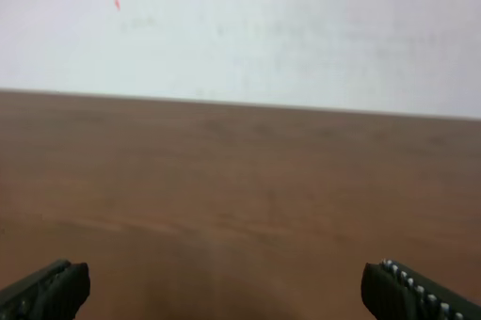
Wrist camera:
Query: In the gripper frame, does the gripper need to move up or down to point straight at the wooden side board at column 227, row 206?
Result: down
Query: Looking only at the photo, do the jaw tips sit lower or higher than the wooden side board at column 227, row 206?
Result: lower
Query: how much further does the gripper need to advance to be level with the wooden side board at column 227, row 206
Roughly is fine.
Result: 23 centimeters
